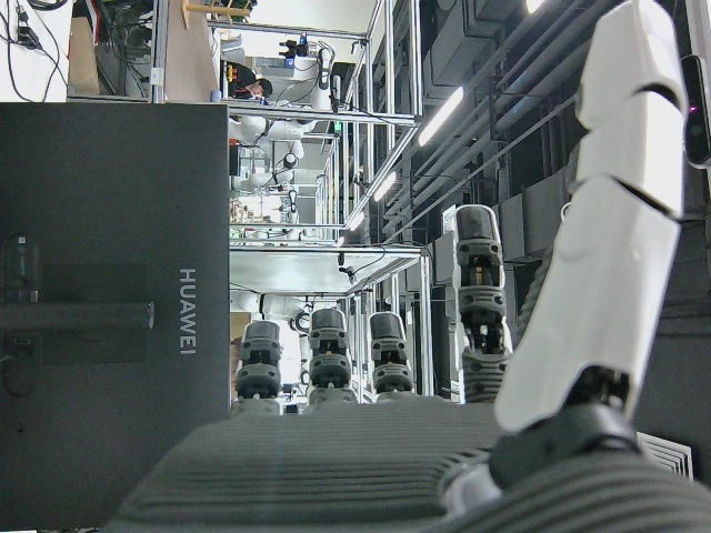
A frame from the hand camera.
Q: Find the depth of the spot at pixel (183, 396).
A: Roughly 65.4 cm.
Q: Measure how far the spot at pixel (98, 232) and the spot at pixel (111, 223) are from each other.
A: Roughly 1.9 cm.
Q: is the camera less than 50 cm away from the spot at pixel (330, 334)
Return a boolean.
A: True
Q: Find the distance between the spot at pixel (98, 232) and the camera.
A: Roughly 64.2 cm.
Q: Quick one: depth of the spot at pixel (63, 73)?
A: Roughly 114.5 cm.
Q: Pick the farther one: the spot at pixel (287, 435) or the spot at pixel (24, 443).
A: The spot at pixel (24, 443).
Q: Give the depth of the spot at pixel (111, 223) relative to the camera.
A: Roughly 64.4 cm.
